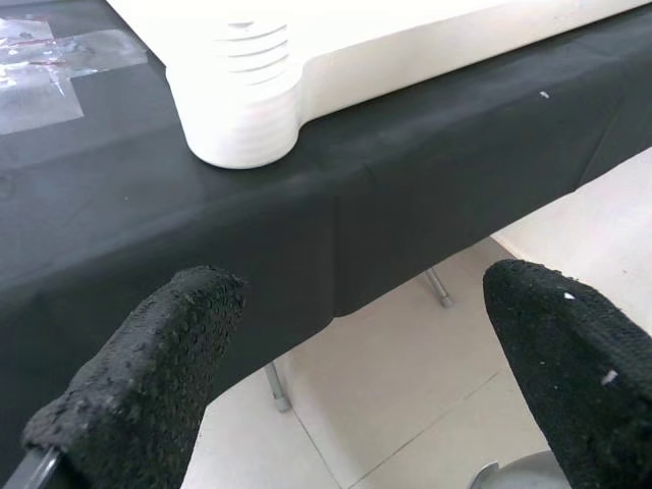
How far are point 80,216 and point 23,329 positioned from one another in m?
0.054

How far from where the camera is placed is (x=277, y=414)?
34.14 inches

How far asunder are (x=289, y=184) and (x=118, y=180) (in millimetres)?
86

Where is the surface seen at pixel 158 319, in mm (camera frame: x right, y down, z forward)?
(-28, 12, 68)

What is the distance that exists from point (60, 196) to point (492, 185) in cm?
26.6

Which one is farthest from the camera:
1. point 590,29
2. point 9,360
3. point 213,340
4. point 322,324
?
point 590,29

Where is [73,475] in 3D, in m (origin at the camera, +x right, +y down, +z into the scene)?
(-0.032, 0.028, 0.050)

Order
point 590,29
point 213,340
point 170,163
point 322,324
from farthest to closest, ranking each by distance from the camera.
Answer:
point 590,29 → point 322,324 → point 170,163 → point 213,340

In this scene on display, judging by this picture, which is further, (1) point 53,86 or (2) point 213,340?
(1) point 53,86

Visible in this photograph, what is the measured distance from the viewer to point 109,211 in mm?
194

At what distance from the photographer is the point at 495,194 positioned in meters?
0.305

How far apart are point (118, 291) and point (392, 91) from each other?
0.199 m

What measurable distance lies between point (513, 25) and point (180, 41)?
0.781 ft

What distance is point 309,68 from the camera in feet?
0.701

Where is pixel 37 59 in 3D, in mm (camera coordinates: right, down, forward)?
(-191, -121, 268)

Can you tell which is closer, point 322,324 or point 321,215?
point 321,215

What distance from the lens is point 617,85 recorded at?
1.032ft

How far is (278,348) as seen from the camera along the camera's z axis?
0.274 metres

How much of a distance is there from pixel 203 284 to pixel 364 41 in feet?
0.618

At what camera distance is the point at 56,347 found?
7.13 inches

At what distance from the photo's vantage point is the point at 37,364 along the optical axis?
180mm

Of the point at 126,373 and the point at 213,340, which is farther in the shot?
the point at 213,340

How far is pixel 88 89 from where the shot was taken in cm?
25.4
